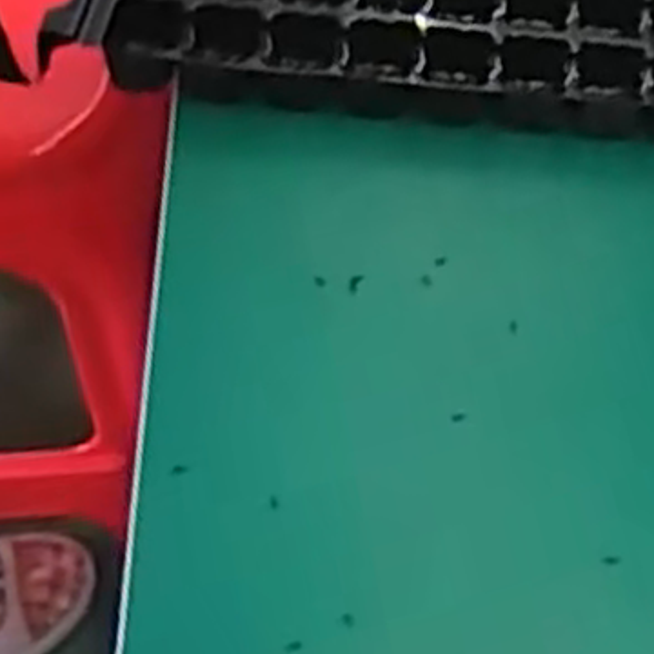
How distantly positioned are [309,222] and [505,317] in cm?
8.5

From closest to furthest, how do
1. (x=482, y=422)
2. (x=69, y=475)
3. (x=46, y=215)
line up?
(x=482, y=422), (x=46, y=215), (x=69, y=475)

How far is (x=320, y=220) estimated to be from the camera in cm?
51.9

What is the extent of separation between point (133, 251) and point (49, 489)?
0.291 meters

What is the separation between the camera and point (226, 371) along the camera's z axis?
490mm

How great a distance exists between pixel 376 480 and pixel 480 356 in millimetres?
61

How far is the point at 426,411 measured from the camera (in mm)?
479

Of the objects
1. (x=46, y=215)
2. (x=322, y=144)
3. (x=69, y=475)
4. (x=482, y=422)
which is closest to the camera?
(x=482, y=422)

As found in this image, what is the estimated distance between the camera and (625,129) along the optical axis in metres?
0.541

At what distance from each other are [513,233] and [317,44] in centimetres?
11.7

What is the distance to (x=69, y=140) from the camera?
33.33 inches

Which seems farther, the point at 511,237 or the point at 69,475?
the point at 69,475

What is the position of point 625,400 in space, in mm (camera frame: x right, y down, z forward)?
(108, 27, 480)

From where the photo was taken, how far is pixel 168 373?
0.489 meters

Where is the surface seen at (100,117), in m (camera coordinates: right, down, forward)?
(-0.140, -0.131, 0.839)

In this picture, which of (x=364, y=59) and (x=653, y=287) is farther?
(x=364, y=59)

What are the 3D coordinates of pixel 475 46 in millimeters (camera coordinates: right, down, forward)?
(62, -118, 549)

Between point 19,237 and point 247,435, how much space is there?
46.7 centimetres

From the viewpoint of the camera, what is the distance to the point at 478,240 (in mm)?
518

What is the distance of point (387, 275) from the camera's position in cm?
50.9

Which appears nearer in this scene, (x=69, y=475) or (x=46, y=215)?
(x=46, y=215)

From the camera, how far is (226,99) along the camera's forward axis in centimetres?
55.0

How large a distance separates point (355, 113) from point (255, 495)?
168mm
